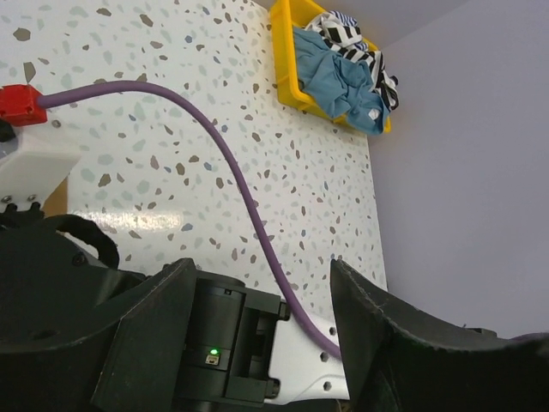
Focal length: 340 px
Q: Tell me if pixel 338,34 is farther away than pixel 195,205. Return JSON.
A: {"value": true}
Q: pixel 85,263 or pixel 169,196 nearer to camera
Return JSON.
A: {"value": "pixel 85,263"}
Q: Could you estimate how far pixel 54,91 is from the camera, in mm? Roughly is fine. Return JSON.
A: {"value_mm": 402}
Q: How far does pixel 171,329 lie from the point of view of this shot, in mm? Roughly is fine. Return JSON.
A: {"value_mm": 115}
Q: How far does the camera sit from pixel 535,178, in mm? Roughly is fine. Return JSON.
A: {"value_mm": 692}
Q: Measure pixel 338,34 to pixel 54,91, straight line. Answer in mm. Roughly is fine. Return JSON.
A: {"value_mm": 601}
